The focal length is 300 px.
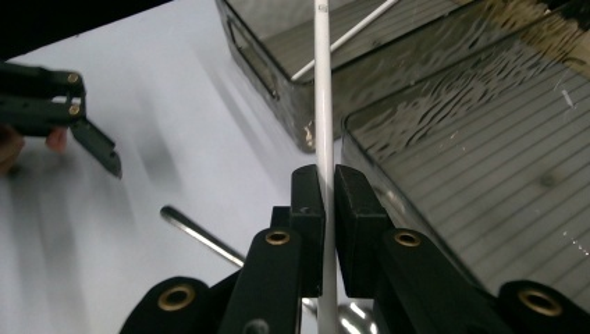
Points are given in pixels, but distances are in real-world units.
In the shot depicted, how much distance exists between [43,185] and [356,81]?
0.860 ft

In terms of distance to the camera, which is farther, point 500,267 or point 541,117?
point 541,117

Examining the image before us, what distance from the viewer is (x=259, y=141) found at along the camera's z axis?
0.252 meters

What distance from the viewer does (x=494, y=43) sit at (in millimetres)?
182

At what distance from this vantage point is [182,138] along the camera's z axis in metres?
0.260

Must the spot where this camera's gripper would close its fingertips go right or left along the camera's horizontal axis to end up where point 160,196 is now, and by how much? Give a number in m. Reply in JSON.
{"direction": "left", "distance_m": 0.112}

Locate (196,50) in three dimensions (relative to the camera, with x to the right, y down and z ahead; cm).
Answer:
(-10.4, -12.4, 32.1)

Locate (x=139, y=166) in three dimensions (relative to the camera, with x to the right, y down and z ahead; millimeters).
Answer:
(-128, -1, 249)

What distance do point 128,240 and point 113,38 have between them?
0.833 ft

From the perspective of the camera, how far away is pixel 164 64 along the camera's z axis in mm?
314

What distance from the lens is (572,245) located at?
18.8cm

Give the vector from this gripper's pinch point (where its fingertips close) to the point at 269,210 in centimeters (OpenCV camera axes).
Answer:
(-2.7, 2.5, 10.5)

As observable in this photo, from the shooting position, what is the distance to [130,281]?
0.657ft

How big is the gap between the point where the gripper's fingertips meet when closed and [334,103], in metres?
0.105

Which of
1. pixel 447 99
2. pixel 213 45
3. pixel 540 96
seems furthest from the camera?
pixel 213 45

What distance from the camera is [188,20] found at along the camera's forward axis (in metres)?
0.351

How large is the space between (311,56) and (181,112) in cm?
13.5

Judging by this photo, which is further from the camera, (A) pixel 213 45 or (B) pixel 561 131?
(A) pixel 213 45

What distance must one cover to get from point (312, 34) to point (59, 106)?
0.763ft

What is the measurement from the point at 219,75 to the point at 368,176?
0.674ft

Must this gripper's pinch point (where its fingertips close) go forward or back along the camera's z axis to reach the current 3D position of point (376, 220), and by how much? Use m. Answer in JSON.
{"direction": "back", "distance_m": 0.042}

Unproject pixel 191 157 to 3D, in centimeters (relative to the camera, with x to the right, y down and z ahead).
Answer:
(-8.5, -0.7, 24.9)

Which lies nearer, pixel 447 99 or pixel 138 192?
pixel 447 99

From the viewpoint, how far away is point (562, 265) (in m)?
0.183

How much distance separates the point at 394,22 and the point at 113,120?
294 mm

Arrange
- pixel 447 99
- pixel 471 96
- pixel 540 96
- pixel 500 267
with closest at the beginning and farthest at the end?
pixel 500 267
pixel 447 99
pixel 471 96
pixel 540 96

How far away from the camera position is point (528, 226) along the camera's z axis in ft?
0.645
